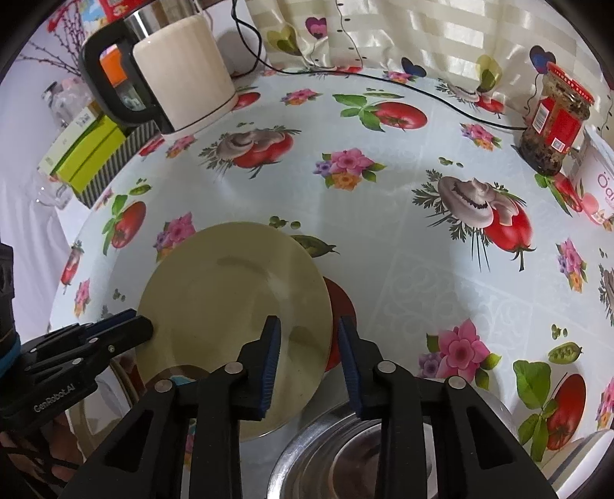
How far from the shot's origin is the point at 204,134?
0.271 m

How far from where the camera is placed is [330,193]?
0.598 ft

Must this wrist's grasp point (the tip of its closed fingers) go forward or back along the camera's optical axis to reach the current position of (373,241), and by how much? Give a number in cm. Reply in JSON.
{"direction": "forward", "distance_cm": 2.9}

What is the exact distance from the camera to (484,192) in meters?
0.159

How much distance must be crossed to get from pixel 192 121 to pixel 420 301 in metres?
0.351

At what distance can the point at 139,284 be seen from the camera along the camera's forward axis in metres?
0.182

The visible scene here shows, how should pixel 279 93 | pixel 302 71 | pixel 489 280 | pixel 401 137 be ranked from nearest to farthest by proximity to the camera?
1. pixel 489 280
2. pixel 401 137
3. pixel 279 93
4. pixel 302 71

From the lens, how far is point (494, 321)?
4.59 inches

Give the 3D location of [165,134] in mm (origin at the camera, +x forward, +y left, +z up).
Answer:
(280, 219, 197)

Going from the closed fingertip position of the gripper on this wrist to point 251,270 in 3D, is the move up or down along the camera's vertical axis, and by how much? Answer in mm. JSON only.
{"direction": "up", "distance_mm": 31}

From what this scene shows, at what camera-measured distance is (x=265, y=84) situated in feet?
1.056

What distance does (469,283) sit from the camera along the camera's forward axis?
0.433 feet

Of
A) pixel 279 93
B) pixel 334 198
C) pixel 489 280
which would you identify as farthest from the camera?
pixel 279 93

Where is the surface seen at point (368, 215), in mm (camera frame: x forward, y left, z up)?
(167, -46, 34)

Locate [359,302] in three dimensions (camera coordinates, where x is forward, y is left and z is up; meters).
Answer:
(0.142, -0.033, -0.026)

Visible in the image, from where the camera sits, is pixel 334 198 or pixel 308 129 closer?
pixel 334 198

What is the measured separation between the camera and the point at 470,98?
22.6 centimetres

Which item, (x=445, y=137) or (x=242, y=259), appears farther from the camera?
(x=445, y=137)

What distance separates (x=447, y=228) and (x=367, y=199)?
0.214 feet

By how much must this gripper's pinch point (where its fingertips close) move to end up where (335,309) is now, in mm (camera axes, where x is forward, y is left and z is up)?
(14, -17, 7)

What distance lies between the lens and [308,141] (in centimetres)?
21.7

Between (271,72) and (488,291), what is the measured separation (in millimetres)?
489

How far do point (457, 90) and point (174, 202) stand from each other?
42.2 centimetres

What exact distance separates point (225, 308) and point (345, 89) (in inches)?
12.49

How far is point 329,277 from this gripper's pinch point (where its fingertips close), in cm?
3.8

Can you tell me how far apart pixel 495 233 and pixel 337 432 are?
176mm

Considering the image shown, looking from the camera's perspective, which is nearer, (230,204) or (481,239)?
(481,239)
